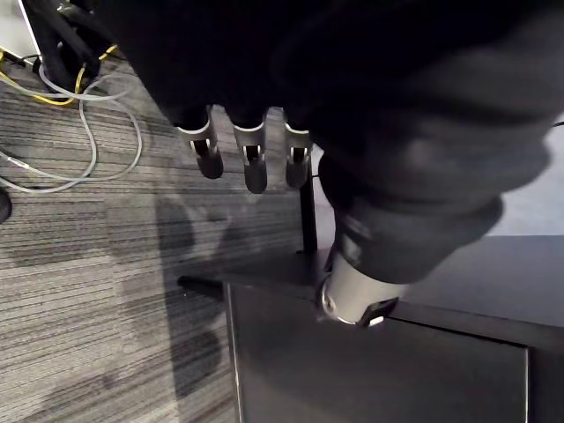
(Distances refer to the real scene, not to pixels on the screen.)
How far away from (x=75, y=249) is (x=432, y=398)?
54.3 cm

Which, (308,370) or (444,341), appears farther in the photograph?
(308,370)

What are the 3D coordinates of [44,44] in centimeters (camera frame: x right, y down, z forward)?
(-36.0, -26.1, 38.7)

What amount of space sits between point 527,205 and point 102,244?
79.3 cm

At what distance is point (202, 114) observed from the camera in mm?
110

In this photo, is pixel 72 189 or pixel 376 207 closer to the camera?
pixel 376 207

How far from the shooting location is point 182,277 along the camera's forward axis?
1.847 ft

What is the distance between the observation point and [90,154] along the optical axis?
477 mm

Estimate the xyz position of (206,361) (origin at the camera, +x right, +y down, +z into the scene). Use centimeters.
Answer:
(-18.2, 31.4, 59.6)

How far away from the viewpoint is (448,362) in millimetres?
197

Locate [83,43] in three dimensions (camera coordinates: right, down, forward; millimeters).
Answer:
(-335, -291, 433)

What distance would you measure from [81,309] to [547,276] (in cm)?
62.8

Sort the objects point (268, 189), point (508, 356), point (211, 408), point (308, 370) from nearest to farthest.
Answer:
point (508, 356) → point (308, 370) → point (211, 408) → point (268, 189)

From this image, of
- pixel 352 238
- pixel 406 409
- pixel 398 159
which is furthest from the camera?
pixel 406 409

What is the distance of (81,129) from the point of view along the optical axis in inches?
18.51

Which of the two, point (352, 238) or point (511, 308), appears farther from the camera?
point (511, 308)

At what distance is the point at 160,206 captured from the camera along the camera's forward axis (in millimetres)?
550

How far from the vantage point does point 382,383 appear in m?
0.23

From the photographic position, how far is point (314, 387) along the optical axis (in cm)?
29.3

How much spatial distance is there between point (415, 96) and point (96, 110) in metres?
0.60

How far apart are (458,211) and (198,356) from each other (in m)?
0.65

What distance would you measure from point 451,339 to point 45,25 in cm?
62.6

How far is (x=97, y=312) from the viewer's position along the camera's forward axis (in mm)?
468
